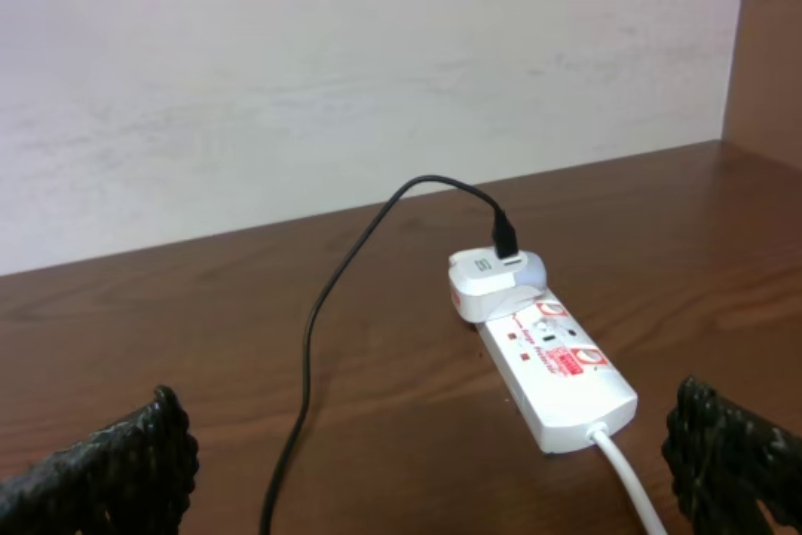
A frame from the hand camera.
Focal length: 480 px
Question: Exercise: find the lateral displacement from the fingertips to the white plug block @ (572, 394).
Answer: 9 centimeters right

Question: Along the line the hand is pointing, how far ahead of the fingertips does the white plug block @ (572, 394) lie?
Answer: 15 centimeters

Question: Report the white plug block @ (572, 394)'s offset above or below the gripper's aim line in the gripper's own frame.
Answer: 11 centimeters down

